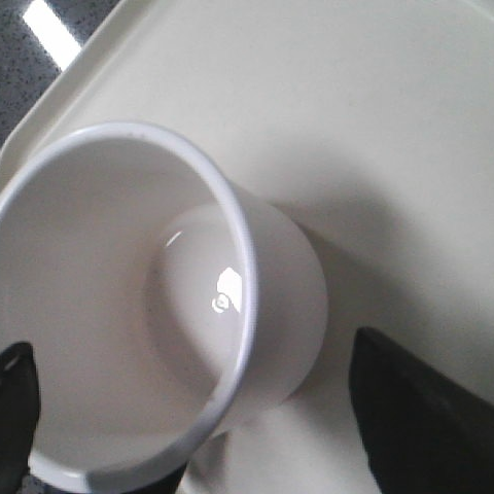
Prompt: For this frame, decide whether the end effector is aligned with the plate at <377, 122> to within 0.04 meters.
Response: no

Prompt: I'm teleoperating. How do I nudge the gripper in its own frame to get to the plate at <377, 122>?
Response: right: 0.067 meters, up: 0.043 meters and forward: 0.097 meters

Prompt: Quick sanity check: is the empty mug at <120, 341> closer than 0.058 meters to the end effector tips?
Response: no

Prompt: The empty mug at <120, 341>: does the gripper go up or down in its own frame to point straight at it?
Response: down

